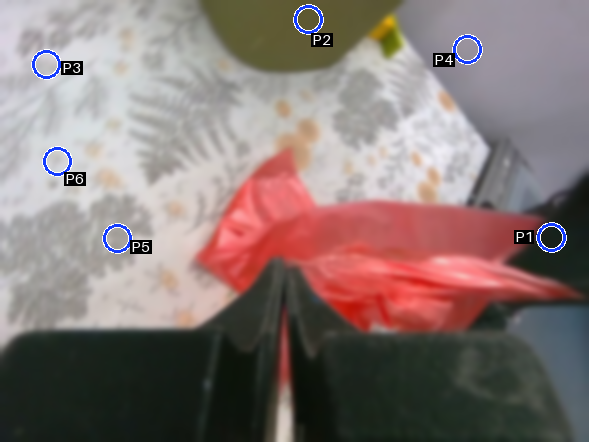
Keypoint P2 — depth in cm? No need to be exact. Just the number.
36
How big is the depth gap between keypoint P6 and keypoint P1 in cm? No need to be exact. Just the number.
11
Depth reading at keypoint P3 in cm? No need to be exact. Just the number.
30
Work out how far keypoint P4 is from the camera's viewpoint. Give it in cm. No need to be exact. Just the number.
63
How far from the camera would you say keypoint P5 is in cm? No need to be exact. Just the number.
28
